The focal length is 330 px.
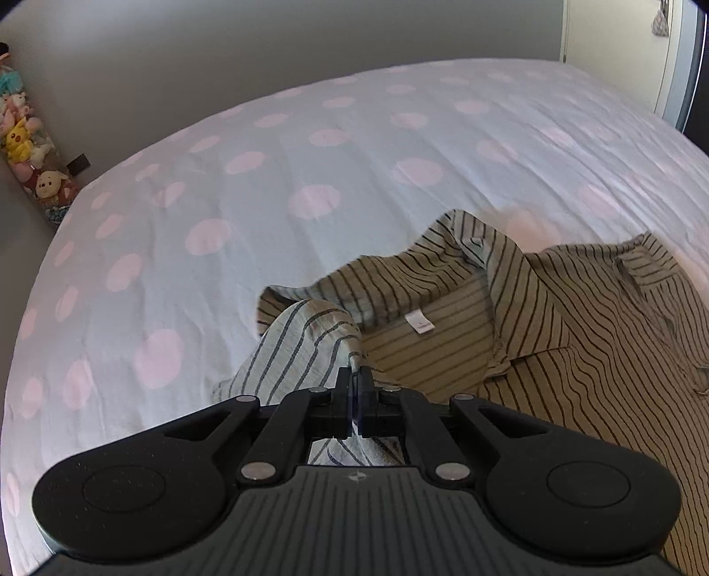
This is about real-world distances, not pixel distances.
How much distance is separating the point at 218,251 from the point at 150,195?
0.268 metres

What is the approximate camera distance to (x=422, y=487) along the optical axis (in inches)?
2.18

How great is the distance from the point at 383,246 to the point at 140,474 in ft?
1.009

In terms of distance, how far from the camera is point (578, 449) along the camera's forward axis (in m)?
0.058

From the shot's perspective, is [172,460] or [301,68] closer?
[172,460]

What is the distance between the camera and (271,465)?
6.0 centimetres

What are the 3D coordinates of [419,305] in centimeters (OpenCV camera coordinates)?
(5.3, 0.9, 27.6)

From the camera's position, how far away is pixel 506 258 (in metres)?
0.260

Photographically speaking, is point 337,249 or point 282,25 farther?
point 282,25

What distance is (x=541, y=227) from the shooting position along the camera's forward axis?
1.085ft

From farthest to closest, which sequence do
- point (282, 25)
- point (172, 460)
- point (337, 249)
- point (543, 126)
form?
point (282, 25) → point (543, 126) → point (337, 249) → point (172, 460)

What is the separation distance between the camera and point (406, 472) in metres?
0.060

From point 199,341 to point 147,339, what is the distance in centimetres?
7.5

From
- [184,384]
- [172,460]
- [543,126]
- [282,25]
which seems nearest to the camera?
[172,460]

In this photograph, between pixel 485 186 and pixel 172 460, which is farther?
pixel 485 186

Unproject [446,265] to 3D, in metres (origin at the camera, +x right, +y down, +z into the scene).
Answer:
(0.083, -0.027, 0.298)

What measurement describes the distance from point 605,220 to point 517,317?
0.236 meters

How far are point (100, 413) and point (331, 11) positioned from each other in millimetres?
1531

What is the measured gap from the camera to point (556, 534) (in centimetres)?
3.8

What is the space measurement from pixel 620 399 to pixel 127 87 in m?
1.777

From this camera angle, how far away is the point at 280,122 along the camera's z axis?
0.560 metres

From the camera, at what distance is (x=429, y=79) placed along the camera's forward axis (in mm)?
635

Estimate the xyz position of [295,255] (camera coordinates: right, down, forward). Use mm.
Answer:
(-65, -41, 342)
